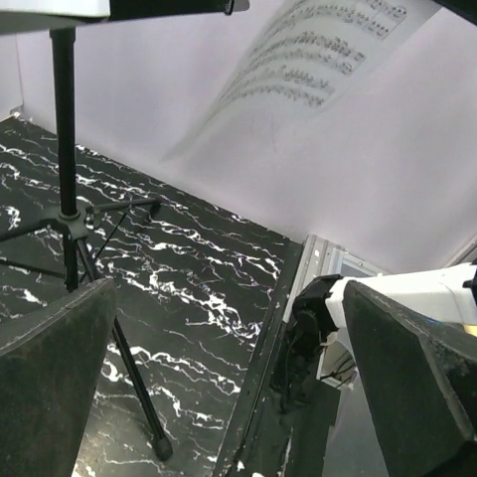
The page near (x=317, y=47) lies roughly 27cm from the fingertips.
